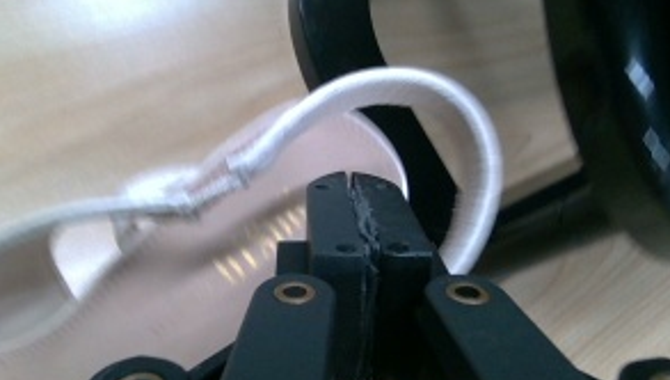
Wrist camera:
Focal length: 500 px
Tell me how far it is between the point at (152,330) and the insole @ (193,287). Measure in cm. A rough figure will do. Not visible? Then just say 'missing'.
2 centimeters
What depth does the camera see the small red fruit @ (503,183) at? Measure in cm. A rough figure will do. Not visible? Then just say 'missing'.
missing
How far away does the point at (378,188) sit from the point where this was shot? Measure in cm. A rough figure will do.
12 centimeters
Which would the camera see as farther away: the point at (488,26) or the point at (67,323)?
The point at (488,26)
